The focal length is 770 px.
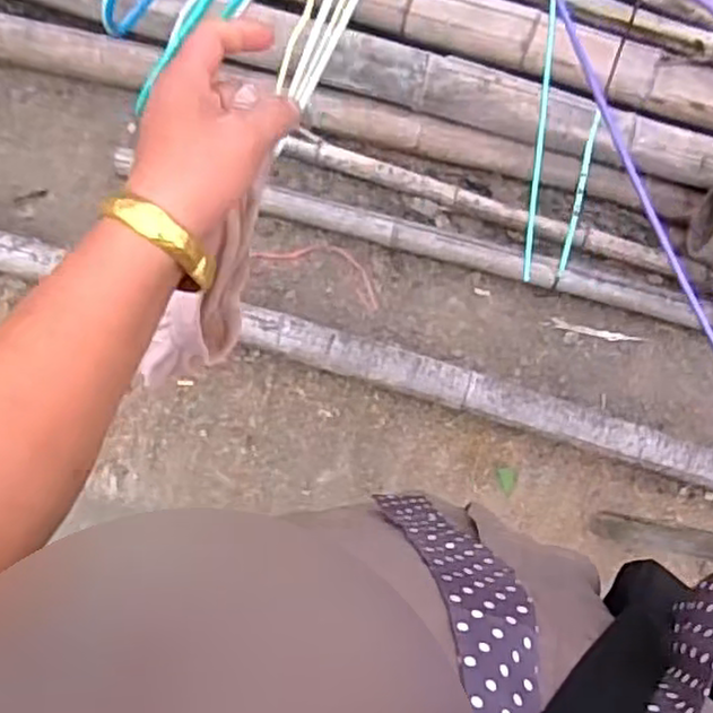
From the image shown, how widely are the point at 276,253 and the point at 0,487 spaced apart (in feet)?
4.001

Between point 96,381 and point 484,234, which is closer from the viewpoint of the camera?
point 96,381

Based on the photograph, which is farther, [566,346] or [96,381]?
[566,346]

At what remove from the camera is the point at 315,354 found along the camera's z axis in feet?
4.728

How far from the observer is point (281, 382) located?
4.970 feet

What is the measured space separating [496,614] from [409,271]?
52.71 inches

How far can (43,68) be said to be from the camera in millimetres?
1626

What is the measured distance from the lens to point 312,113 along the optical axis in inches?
64.09

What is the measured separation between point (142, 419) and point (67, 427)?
1.118m

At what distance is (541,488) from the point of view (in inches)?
57.86

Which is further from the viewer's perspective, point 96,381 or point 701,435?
point 701,435

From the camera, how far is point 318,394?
1.513 meters

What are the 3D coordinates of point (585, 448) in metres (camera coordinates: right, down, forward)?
(0.456, 0.184, 1.473)

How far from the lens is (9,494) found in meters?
0.374

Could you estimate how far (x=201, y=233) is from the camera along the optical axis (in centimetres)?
44.2

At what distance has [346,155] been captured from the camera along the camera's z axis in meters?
1.622

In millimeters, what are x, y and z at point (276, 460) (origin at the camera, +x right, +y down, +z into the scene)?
(-149, 207, 1483)

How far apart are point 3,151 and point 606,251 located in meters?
1.172

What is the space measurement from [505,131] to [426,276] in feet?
1.013

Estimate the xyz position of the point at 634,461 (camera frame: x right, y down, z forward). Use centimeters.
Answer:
(53.6, 20.3, 141.6)

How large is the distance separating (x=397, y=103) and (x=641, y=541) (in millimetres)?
946
